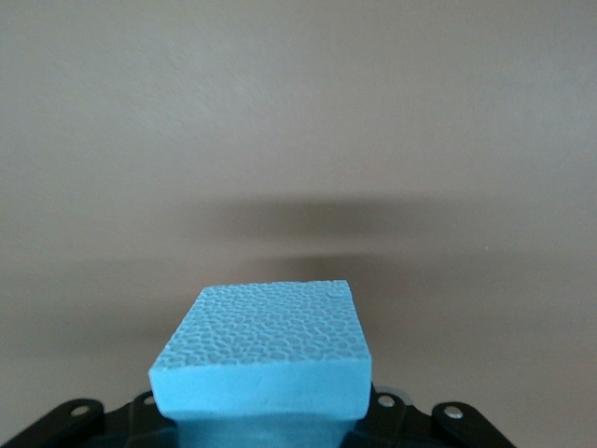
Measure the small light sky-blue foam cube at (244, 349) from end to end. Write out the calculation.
True span ≈ 6.1 cm
Opposite edges: (164, 349), (367, 349)
Span in pixels = 367 - 164 = 203 px
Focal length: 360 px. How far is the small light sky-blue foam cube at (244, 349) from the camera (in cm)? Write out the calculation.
Depth = focal length * true span / span in pixels = 360 * 6.1 / 203 = 10.8 cm
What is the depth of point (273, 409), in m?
0.10
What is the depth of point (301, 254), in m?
0.28
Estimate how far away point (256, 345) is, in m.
0.11
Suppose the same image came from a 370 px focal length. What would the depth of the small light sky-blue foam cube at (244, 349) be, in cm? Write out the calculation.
Depth = focal length * true span / span in pixels = 370 * 6.1 / 203 = 11.1 cm
